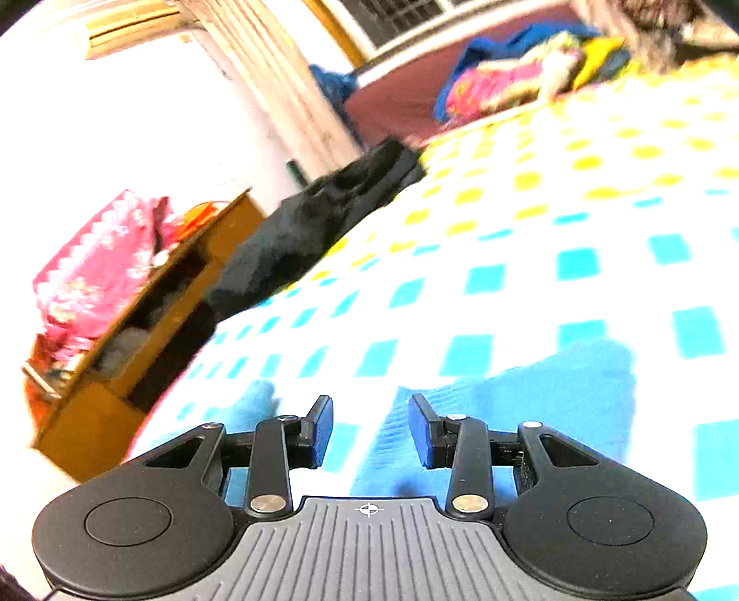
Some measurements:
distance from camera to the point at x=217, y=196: 1.820 metres.
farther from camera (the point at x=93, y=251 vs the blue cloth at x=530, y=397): The point at x=93, y=251.
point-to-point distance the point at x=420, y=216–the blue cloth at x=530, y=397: 0.462 metres.
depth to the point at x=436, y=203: 0.630 metres.
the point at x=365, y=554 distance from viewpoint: 0.046 metres.
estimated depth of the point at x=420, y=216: 0.627 metres.
